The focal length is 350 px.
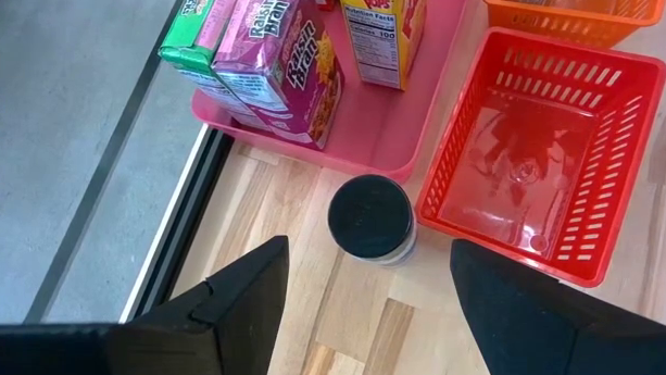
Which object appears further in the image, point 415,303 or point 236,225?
point 236,225

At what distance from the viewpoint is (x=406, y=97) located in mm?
315

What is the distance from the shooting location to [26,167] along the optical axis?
1.555 meters

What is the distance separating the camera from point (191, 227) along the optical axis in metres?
0.333

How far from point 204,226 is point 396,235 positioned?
22.1 centimetres

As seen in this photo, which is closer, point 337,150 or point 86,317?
point 337,150

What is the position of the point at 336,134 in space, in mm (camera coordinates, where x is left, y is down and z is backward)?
(-3, -49, -323)

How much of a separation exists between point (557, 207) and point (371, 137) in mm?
158

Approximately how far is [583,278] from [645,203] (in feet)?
0.337

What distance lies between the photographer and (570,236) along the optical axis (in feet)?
0.789

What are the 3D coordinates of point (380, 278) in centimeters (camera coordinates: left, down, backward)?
(-3.9, 7.4, -28.3)

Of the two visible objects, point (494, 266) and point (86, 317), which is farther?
point (86, 317)

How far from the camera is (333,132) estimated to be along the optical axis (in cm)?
32.4

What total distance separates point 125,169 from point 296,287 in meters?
1.377

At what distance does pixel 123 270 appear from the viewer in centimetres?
129.5

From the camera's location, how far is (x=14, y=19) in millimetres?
1796

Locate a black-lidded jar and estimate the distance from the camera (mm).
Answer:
(371,217), 183 mm

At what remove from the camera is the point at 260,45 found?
20.9 cm
